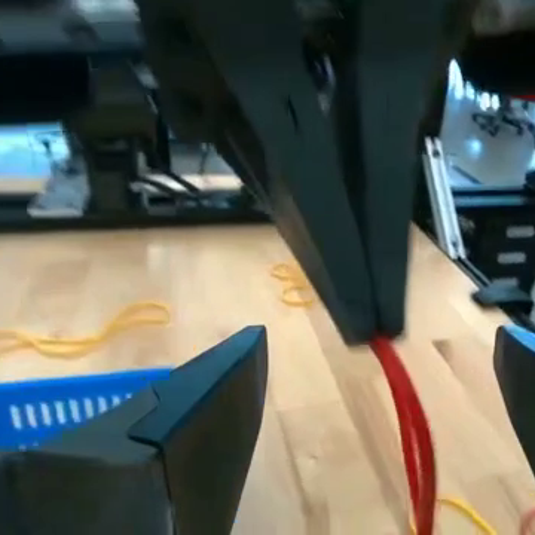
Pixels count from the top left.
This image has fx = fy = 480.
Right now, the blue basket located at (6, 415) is 9.2 in from the gripper tips.
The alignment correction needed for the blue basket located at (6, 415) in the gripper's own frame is 7.2 in to the left and 3.9 in down.
